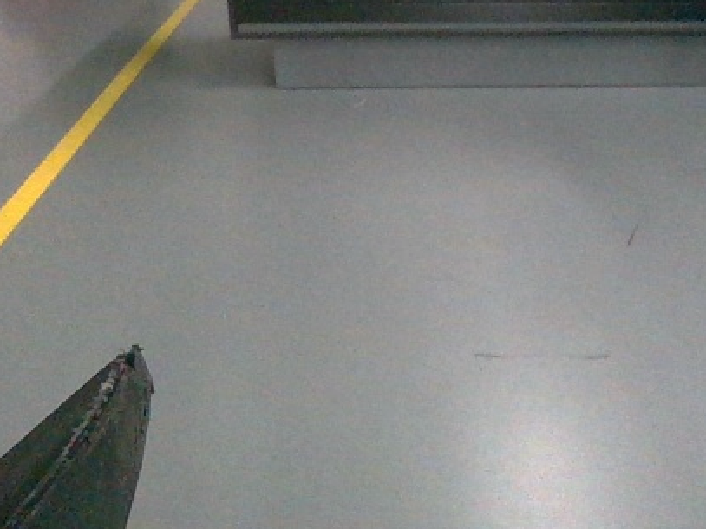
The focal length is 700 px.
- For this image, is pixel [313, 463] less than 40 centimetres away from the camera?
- no
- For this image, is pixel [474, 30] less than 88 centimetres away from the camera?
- no
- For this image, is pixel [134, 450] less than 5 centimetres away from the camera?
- no
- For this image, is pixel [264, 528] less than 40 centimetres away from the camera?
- no
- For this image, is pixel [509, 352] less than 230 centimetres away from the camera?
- yes
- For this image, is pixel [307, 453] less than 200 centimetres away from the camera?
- yes
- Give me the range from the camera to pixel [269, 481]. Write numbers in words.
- seventy-six centimetres
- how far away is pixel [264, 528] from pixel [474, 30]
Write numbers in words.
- one hundred twenty-one centimetres
